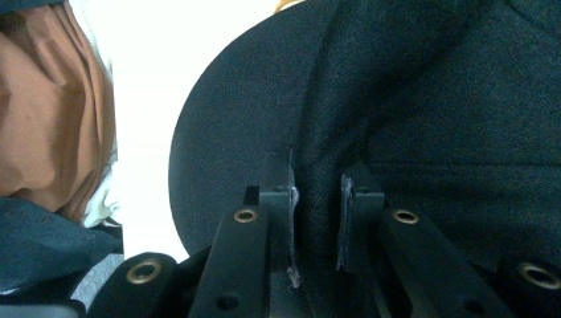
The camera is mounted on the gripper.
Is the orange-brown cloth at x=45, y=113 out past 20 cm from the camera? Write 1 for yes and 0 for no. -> 1
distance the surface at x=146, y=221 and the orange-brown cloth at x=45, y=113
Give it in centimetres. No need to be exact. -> 18 cm
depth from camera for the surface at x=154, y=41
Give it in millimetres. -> 369 mm
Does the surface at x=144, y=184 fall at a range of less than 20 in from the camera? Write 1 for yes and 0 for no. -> 1
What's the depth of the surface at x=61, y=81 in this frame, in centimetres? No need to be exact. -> 36 cm
